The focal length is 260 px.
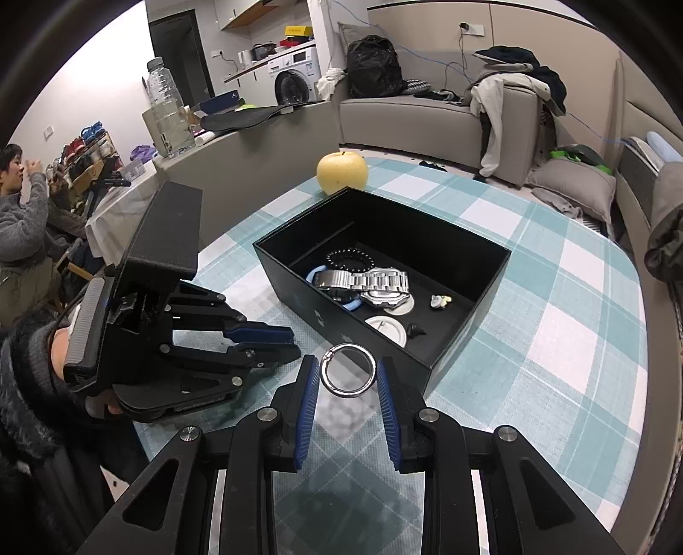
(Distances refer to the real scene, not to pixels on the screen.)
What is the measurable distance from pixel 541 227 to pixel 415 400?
351 mm

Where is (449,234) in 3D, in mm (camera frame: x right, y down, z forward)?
(82, -51, 201)

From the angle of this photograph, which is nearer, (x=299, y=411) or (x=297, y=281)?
(x=299, y=411)

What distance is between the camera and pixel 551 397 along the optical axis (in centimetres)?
15.6

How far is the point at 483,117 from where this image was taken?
0.86 meters

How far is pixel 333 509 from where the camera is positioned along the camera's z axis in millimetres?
133

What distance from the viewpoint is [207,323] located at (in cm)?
18.4

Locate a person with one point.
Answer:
(21, 205)

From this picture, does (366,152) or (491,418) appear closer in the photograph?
(491,418)

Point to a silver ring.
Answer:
(348,371)

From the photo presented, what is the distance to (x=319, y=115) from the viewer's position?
17.24 inches

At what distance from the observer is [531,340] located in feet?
0.63

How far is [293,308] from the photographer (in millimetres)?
242

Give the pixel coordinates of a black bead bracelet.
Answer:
(348, 258)

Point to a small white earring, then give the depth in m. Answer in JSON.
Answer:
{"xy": [439, 301], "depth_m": 0.222}

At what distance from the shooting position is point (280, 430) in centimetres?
7.4

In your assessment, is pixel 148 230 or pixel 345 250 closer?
pixel 148 230

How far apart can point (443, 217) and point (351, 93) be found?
1538 millimetres

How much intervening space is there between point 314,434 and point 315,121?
52.8 cm

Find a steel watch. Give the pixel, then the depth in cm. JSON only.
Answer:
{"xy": [371, 284], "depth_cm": 23.5}

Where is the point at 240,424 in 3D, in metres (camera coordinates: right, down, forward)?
(-0.034, 0.040, 0.070)

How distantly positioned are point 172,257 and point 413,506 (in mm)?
193

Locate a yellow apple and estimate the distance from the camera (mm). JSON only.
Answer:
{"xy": [342, 171], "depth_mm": 331}
